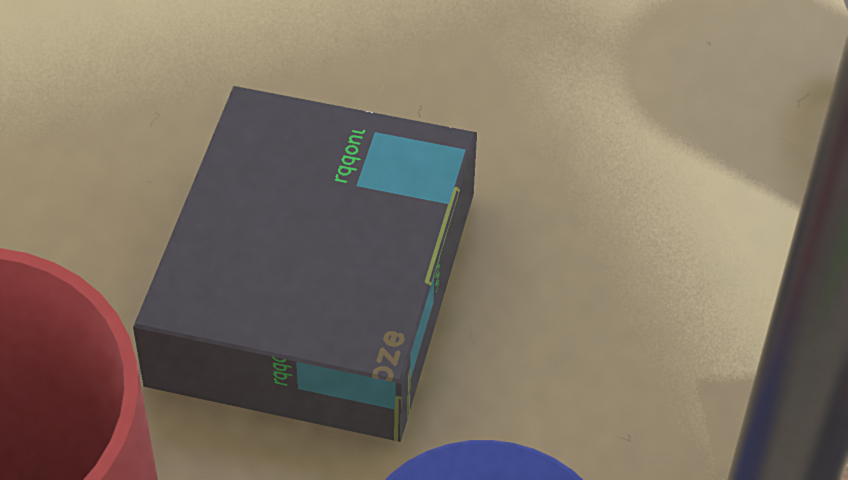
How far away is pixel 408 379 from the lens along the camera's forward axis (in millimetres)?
519

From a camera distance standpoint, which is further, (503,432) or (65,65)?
(65,65)

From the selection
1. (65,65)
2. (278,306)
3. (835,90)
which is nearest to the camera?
(835,90)

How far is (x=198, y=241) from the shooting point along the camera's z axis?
0.535 meters

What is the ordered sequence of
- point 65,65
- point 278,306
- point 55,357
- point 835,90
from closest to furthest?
1. point 835,90
2. point 55,357
3. point 278,306
4. point 65,65

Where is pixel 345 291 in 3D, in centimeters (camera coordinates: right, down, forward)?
(-2.2, 1.4, 52.5)

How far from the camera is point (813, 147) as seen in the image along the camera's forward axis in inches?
23.66

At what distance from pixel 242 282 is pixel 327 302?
0.025 meters

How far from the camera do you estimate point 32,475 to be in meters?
0.510

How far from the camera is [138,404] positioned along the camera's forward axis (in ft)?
1.359

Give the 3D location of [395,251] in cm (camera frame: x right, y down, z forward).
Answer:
(-0.8, 0.3, 53.4)

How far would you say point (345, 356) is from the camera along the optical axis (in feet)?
1.677

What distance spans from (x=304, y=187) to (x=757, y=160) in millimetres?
148

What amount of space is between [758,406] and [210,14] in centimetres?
34.1

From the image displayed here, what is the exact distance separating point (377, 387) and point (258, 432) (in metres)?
0.042

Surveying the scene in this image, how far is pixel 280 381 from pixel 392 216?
0.058 metres

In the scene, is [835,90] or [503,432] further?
[503,432]

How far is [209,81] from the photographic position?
0.614m

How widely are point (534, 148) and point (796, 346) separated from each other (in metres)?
0.289

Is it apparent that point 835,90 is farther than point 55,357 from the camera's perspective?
No

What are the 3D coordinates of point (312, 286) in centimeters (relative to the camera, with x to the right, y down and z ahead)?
(-3.1, 1.3, 52.6)

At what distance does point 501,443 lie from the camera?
1.360 feet

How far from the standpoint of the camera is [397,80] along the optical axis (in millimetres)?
616
